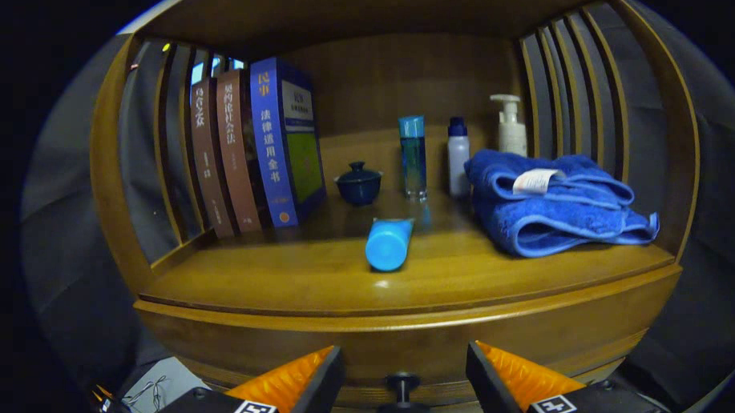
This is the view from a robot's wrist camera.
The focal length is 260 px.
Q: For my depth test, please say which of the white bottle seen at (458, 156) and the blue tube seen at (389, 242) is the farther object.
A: white bottle
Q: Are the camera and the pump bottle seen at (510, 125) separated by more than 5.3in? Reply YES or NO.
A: YES
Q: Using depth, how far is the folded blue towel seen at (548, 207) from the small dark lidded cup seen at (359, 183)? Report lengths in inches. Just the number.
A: 9.8
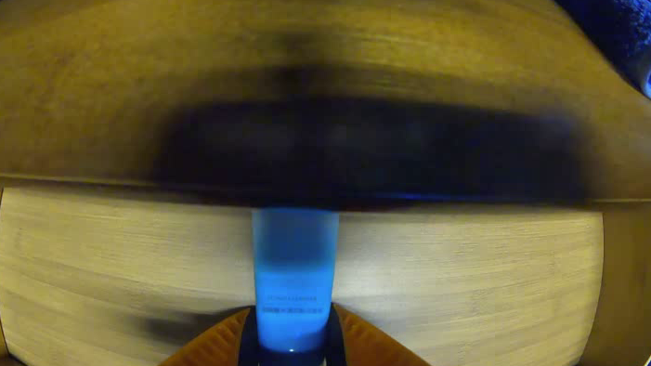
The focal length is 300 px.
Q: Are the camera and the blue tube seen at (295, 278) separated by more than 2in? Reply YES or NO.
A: YES
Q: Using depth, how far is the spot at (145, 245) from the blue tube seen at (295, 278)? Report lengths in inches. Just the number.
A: 3.5
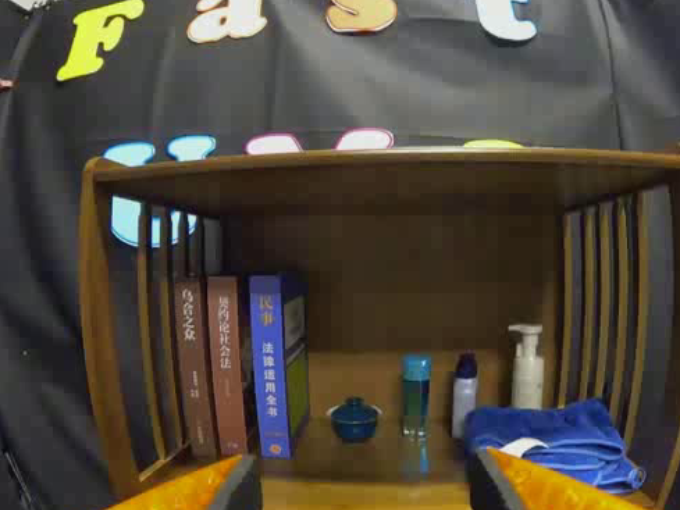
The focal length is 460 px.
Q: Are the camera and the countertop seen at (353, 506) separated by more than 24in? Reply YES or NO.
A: NO
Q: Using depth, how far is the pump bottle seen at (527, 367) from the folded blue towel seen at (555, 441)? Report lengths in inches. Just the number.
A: 6.8
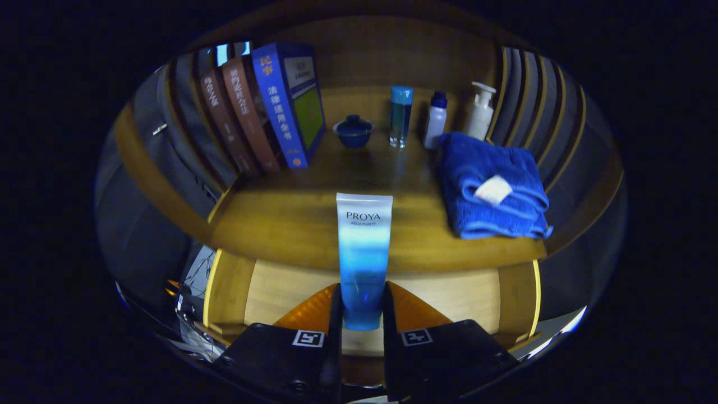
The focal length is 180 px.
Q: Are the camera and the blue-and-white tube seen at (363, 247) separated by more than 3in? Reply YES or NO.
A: YES
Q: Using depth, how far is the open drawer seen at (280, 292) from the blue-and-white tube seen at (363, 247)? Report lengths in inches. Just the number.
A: 10.3
